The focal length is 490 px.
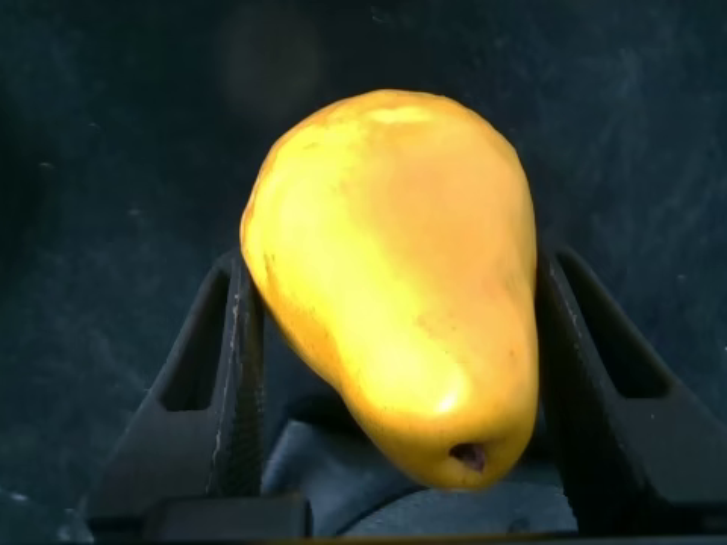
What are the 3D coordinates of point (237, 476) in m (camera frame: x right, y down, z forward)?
(-0.021, 0.034, 0.080)

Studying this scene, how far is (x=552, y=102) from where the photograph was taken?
167 millimetres

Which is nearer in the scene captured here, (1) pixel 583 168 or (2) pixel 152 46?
(2) pixel 152 46

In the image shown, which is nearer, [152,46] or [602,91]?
[152,46]

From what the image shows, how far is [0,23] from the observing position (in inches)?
4.74

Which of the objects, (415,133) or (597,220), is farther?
(597,220)

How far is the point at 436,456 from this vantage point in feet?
0.27

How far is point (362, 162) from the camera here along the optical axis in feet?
0.30

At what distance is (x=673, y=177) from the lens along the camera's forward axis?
7.46 inches

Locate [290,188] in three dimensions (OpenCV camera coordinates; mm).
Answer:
(-14, -16, 95)

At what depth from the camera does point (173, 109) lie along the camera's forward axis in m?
0.14

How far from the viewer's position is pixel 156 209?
13.9 cm

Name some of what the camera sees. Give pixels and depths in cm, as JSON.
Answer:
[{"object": "yellow pear", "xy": [397, 280], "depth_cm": 8.4}]

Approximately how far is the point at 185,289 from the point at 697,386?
0.705 ft

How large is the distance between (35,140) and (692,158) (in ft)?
0.73

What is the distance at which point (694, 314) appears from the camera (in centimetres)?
20.5

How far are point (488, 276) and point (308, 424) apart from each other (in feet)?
0.32

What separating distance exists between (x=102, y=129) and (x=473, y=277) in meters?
0.11
